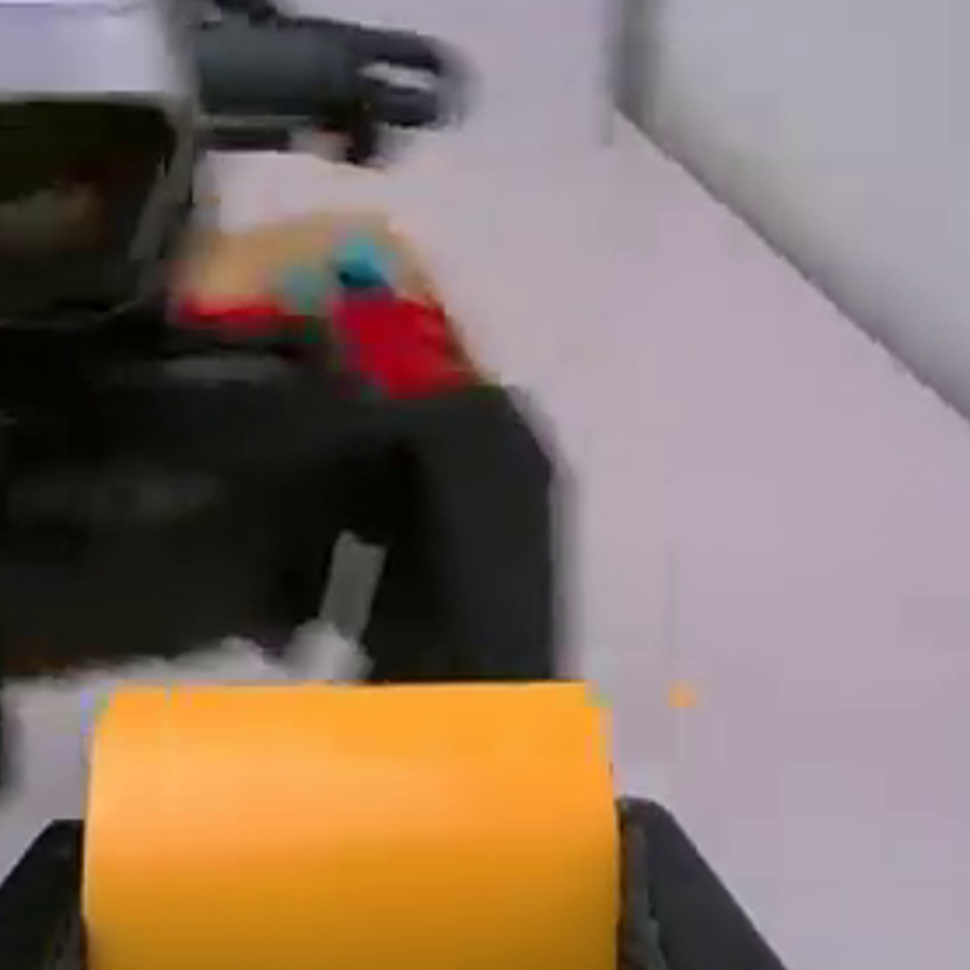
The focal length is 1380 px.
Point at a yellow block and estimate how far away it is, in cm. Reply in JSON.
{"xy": [355, 898], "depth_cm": 7.5}
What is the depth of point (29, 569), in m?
0.176
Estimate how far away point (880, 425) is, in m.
0.594
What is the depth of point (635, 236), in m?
0.762
